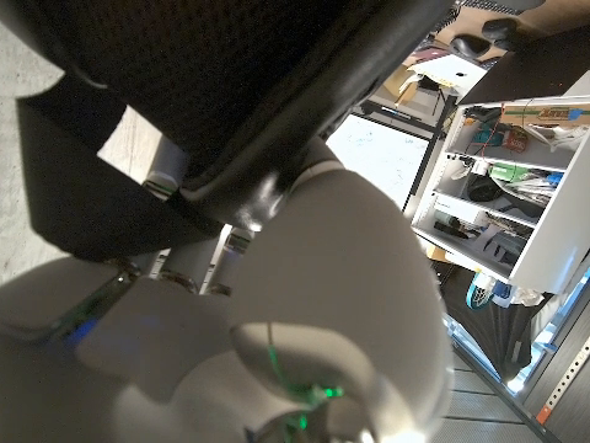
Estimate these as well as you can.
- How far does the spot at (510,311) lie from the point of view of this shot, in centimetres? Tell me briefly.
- The spot at (510,311) has a depth from the camera of 216.1 cm.
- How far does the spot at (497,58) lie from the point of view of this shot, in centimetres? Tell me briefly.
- The spot at (497,58) has a depth from the camera of 103.4 cm.
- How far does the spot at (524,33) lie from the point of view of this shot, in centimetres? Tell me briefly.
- The spot at (524,33) has a depth from the camera of 85.5 cm.
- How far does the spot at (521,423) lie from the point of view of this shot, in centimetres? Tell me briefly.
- The spot at (521,423) has a depth from the camera of 194.1 cm.
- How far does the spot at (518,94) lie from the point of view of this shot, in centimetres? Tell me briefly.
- The spot at (518,94) has a depth from the camera of 77.2 cm.
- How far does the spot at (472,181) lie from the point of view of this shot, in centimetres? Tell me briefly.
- The spot at (472,181) has a depth from the camera of 238.9 cm.
